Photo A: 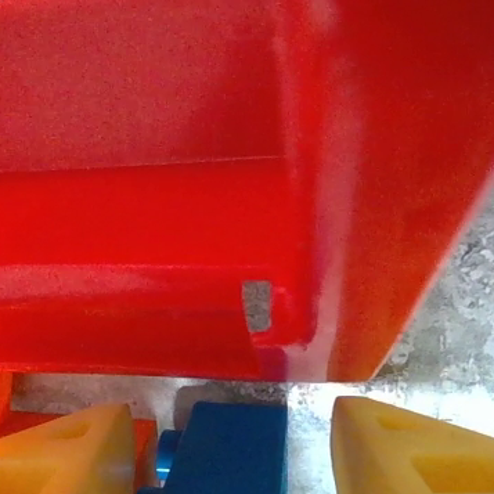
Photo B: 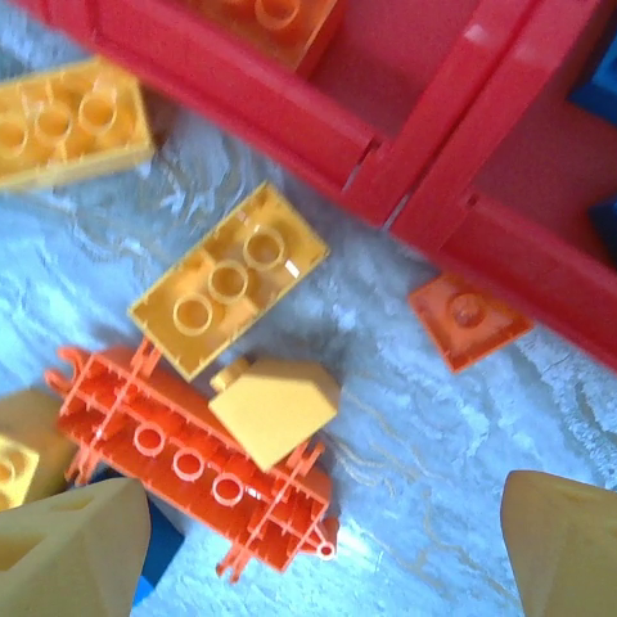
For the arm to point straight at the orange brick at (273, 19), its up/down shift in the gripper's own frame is 9 centimetres up.
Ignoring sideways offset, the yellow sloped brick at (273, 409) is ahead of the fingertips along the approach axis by 6 centimetres.
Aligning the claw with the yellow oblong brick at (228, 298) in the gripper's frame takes 3 centimetres to the left and 1 centimetre up.
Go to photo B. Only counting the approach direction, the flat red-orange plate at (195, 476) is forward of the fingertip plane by 6 centimetres.
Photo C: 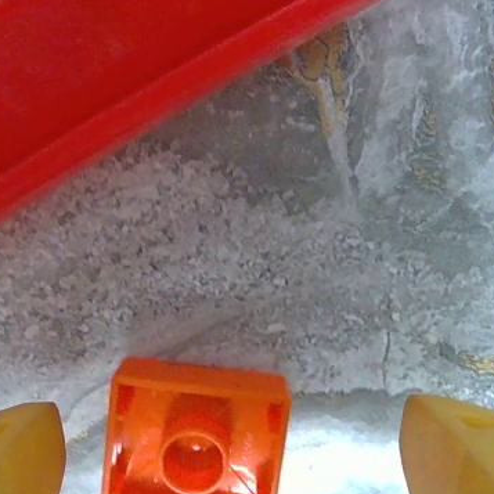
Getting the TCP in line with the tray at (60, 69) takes 2 centimetres to the left and 6 centimetres up.
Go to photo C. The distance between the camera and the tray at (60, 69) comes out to 6 centimetres.
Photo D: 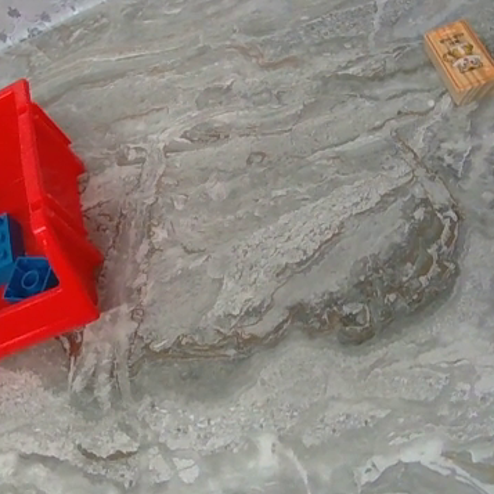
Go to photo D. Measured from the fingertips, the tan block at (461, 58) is 34 centimetres away.
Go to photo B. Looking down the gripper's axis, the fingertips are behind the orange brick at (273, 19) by 11 centimetres.
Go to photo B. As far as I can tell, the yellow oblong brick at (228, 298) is 16 centimetres from the camera.
